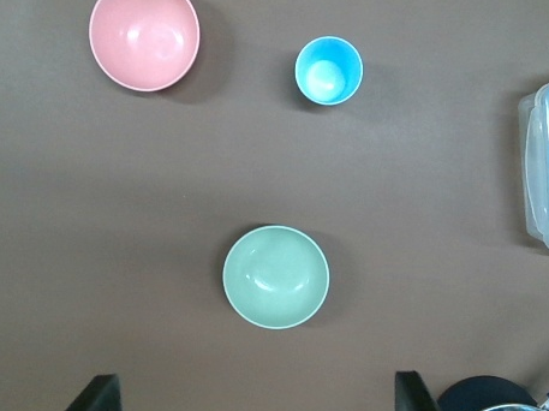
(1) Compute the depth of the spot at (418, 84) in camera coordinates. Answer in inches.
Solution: 23 inches
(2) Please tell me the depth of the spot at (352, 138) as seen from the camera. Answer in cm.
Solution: 61 centimetres
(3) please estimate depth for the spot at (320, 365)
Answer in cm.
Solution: 65 centimetres
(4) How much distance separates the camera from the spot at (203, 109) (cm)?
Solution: 62 centimetres
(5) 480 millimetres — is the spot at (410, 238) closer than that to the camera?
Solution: No
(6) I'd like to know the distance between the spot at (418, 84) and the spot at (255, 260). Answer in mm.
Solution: 315 millimetres
